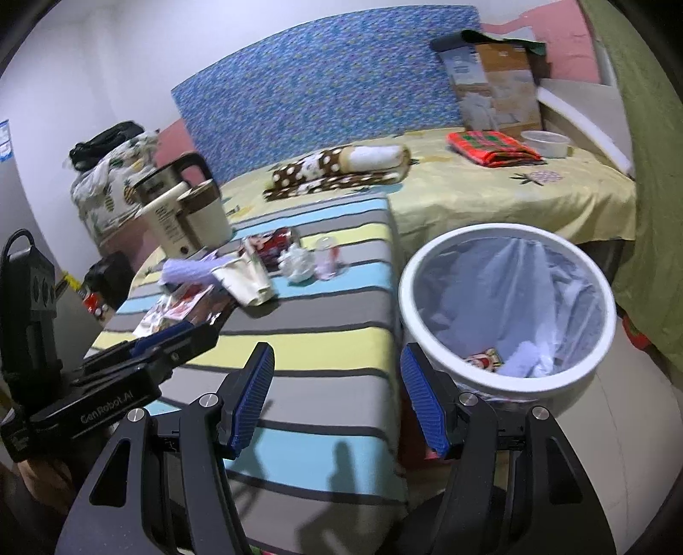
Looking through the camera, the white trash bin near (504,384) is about 5.8 in away.
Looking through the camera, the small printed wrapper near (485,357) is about 11.4 in away.
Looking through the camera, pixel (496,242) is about 11.8 in away.
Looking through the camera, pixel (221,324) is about 12.1 in away.
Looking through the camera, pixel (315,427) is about 6.9 in away.
